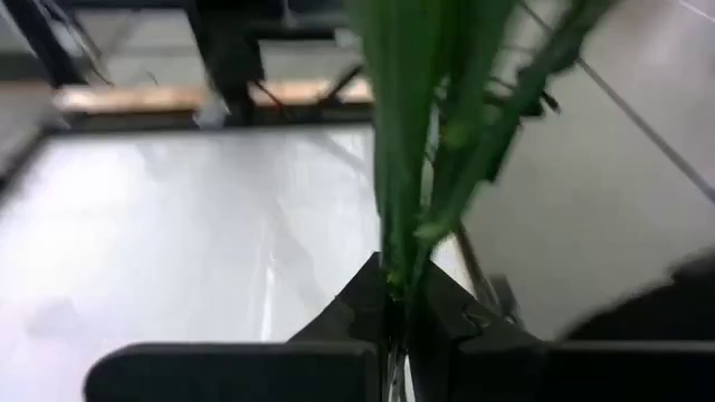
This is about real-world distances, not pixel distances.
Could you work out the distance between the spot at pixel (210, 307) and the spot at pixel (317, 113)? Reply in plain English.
Just about 43.6 cm.

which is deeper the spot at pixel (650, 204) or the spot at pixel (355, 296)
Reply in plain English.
I think the spot at pixel (650, 204).

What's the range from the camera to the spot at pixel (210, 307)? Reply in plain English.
The depth is 47.4 cm.

